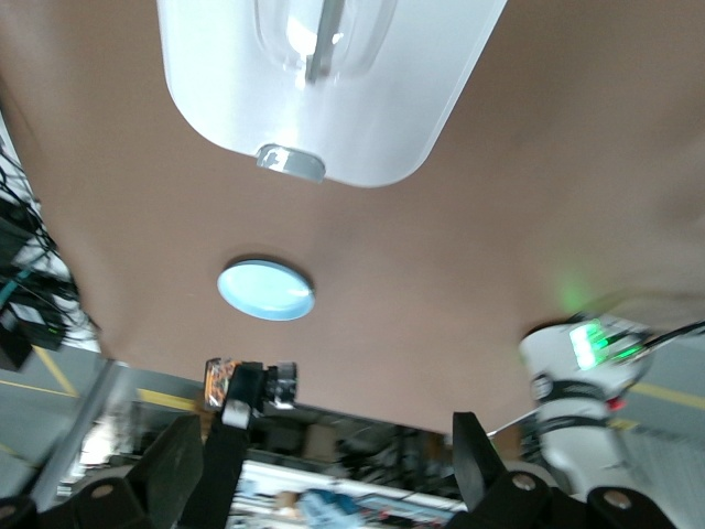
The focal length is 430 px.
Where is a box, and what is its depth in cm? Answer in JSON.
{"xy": [408, 99], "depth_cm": 35.7}
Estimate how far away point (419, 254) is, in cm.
73.7
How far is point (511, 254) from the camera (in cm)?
71.1
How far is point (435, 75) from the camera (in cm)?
34.2
